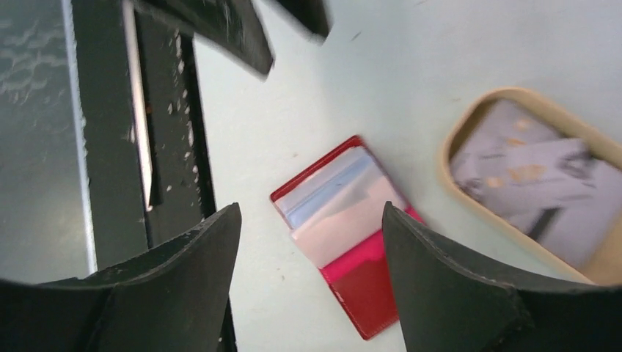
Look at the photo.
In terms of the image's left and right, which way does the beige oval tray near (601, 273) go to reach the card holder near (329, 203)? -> left
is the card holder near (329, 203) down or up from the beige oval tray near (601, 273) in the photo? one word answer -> up
